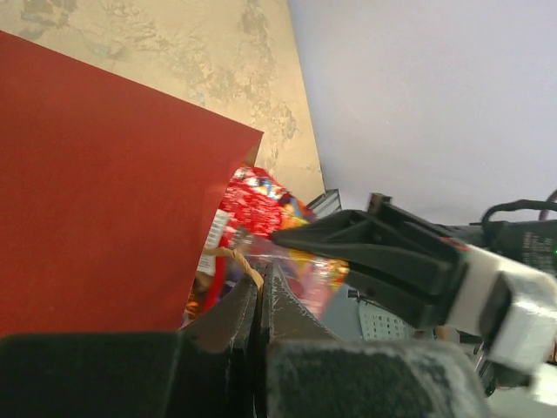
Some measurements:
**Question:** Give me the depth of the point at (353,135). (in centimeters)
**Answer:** 85.0 cm

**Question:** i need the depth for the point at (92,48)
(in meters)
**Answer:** 0.417 m

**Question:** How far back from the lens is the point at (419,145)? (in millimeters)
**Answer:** 772 mm

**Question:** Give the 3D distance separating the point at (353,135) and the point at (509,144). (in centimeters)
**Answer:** 33.4 cm

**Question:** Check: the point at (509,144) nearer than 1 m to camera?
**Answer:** yes

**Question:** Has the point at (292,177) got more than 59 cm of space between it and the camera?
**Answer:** yes

